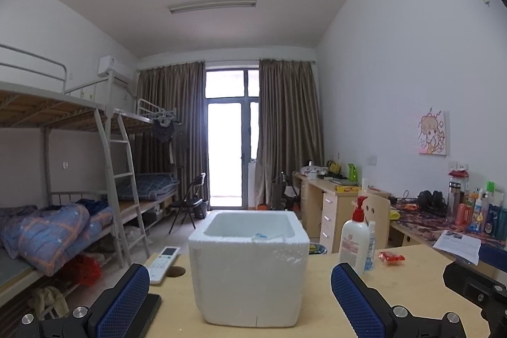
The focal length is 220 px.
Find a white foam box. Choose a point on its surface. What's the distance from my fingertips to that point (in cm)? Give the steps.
Where the fingertips would meet: at (239, 258), depth ~ 13.1 cm
White foam box: at (250, 281), depth ~ 30.9 cm
Forward = object depth - fingertip depth = 30.9 - 13.1 = 17.8 cm
Right of the fingertips ~ 1.6 cm
Down from the fingertips ~ 8.3 cm
Straight-line distance = sqrt(forward**2 + right**2 + down**2) = sqrt(17.8**2 + 1.6**2 + 8.3**2) = 19.7 cm
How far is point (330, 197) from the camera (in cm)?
182.5
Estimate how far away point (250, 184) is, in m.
3.937
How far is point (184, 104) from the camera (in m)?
3.525
